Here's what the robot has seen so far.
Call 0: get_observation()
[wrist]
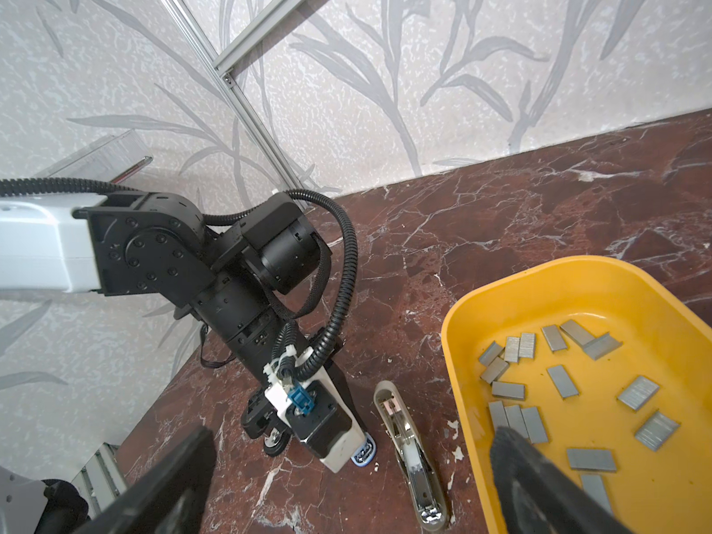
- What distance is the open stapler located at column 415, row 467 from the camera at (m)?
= 0.267
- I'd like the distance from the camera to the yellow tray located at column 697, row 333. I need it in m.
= 0.202
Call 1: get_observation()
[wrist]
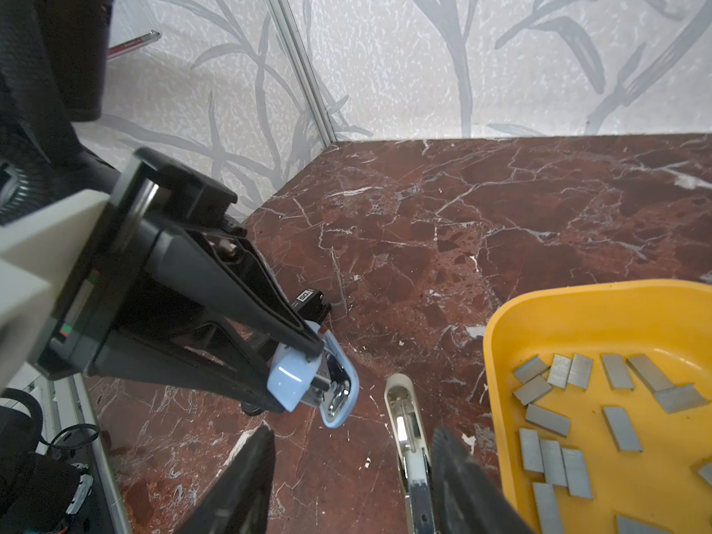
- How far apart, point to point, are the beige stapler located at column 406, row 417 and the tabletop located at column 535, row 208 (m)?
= 0.315
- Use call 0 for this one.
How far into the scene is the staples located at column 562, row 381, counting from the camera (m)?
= 0.267
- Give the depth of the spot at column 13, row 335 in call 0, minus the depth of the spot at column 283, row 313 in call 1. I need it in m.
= 0.349
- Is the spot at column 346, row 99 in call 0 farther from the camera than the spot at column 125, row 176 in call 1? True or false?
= True
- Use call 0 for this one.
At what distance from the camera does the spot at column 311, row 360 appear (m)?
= 0.197
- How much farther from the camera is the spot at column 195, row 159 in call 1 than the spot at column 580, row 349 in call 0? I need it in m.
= 0.351
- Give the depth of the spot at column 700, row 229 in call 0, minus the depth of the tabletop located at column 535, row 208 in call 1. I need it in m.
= -0.091
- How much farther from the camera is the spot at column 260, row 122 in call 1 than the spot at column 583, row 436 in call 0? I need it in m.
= 0.479
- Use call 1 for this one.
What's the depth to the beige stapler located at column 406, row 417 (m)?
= 0.228
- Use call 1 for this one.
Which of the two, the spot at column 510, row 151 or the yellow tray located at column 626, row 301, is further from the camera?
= spot at column 510, row 151
